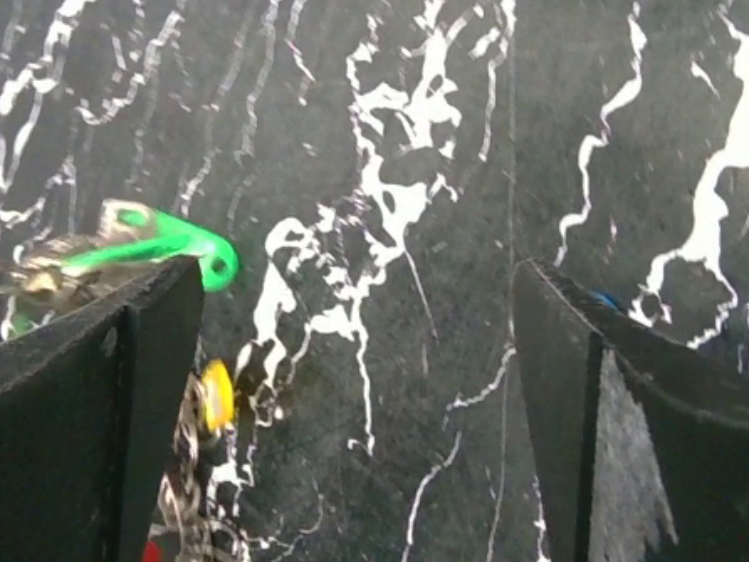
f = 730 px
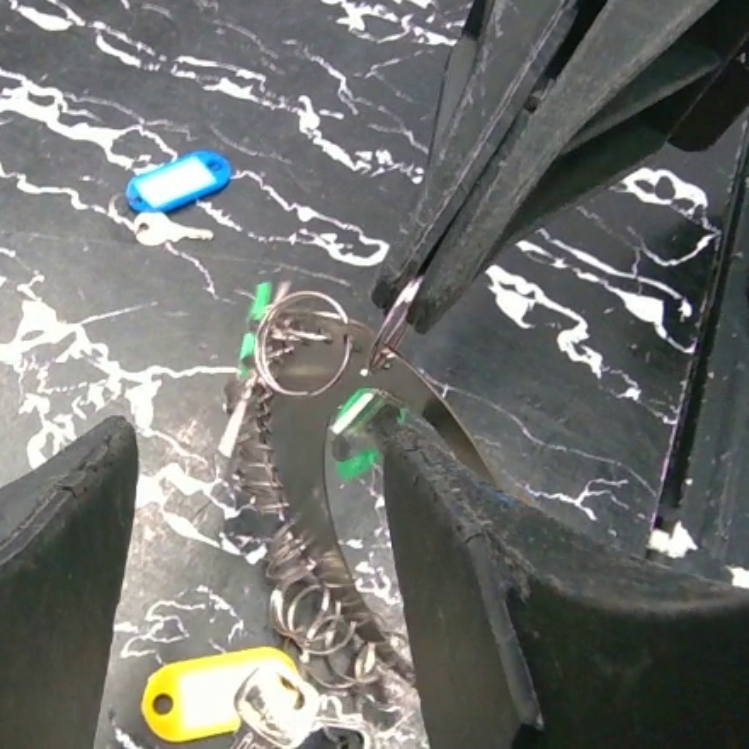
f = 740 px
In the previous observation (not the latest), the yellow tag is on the left.
